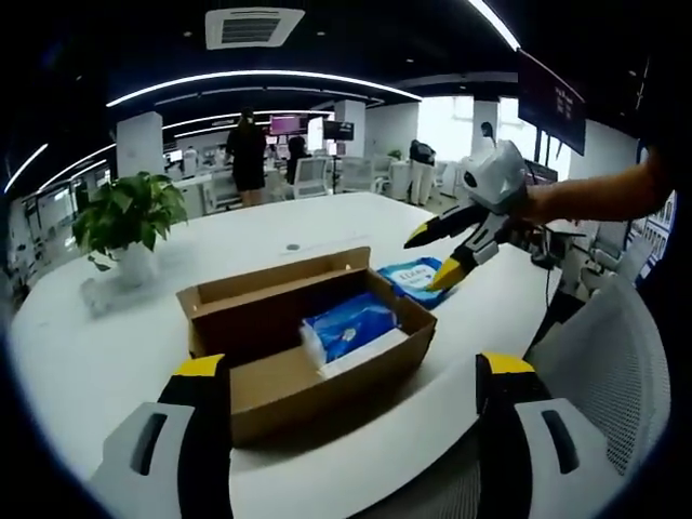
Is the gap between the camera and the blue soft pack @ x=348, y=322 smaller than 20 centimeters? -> No.
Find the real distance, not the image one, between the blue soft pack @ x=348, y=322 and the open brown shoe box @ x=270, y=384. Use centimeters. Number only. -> 14.0
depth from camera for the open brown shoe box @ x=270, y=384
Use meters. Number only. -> 0.260
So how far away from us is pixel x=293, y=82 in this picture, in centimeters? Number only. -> 419.6
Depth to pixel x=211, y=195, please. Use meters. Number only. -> 2.643
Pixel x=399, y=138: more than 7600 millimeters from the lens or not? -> No.
